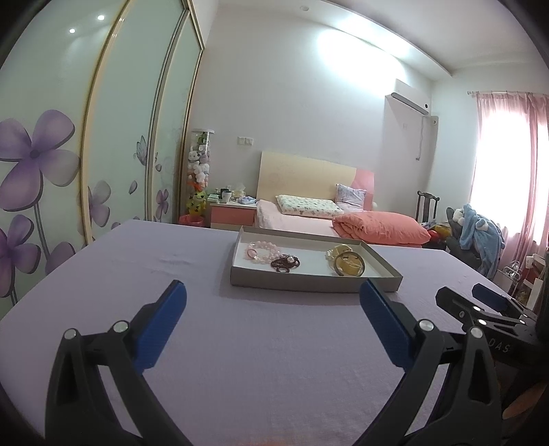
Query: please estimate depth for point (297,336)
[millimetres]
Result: 241 millimetres.
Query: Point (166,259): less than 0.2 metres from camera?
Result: No.
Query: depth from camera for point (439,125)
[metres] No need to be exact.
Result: 2.31 metres.
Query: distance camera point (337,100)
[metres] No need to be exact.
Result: 2.23 metres.
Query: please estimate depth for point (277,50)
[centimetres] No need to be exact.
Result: 194 centimetres.
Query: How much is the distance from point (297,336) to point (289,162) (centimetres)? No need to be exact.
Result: 225 centimetres.
